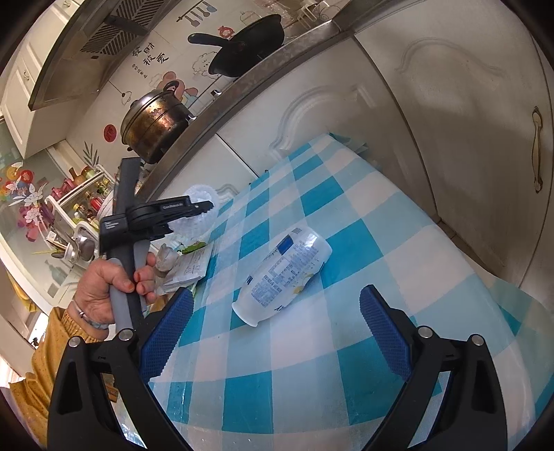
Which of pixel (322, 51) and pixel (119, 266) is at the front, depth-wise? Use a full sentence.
Of pixel (322, 51) and pixel (119, 266), the one in front from the camera's view is pixel (119, 266).
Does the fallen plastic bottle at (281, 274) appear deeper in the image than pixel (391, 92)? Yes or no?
No.
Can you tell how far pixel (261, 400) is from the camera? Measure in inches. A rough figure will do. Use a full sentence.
The estimated depth of pixel (261, 400) from the camera is 5 inches.
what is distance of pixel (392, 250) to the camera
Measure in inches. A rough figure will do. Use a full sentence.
The distance from the camera to pixel (392, 250) comes out to 6 inches.
